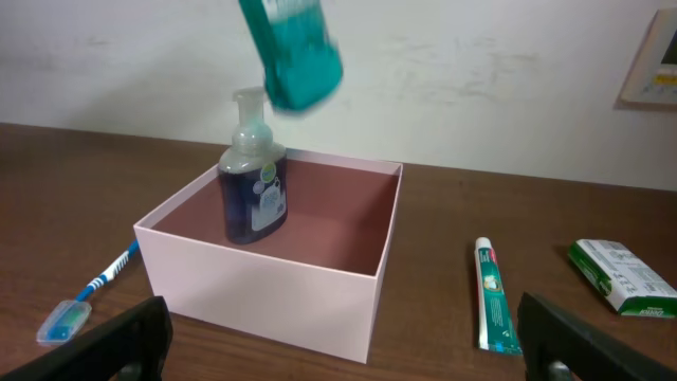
Tell me if the spot at <146, 325> is farther away than the spot at <200, 66>.
Answer:
Nope.
distance camera the spot at <582, 358>
(in centimetres) Tell me briefly.
Answer:
Approximately 7.0 centimeters.
What distance separates the spot at <551, 163> from the camera? (in centimetres) Tell me briefly.
Answer:
Its depth is about 58.3 centimeters.
The spot at <121, 266> further away than the spot at <386, 80>?
Answer:
Nope.
Give me the depth of the spot at <28, 280>. (in centimetres) Tell me briefly.
Answer:
I'd say 33.4 centimeters.
